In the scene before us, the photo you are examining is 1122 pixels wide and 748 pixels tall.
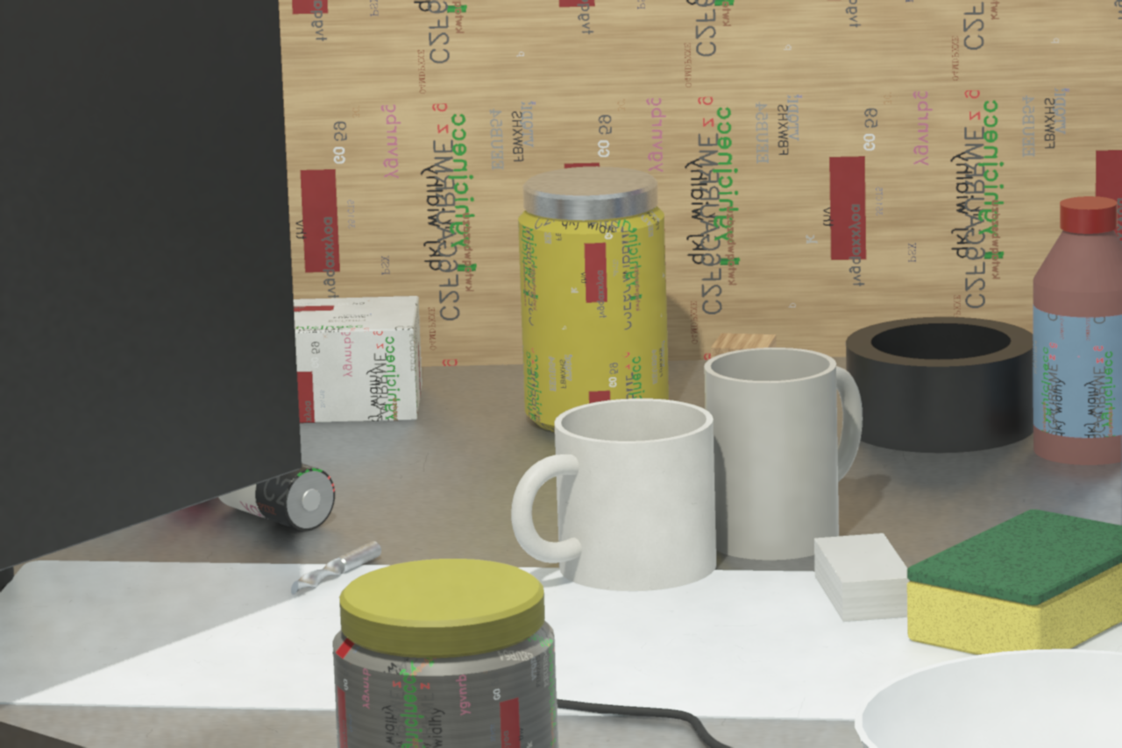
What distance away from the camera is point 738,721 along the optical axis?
1932mm

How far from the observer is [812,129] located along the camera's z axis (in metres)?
2.516

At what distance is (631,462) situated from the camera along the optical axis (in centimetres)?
209.1

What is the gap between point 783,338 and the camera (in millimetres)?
2551

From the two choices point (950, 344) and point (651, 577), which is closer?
point (651, 577)

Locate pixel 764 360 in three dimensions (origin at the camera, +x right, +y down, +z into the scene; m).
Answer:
(0.103, -0.007, 2.190)

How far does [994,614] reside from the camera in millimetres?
1990

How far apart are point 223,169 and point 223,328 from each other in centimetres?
7.4

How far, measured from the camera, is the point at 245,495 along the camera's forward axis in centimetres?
223.3

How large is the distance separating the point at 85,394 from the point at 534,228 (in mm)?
466

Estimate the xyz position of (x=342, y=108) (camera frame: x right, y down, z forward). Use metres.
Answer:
(-0.127, -0.154, 2.521)

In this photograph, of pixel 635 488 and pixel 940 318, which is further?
pixel 940 318

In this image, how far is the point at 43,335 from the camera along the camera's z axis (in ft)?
6.277

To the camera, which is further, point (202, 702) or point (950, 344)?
point (950, 344)

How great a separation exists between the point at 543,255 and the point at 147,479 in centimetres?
42.9

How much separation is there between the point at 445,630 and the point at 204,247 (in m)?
0.404

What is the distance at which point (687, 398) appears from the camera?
2438mm
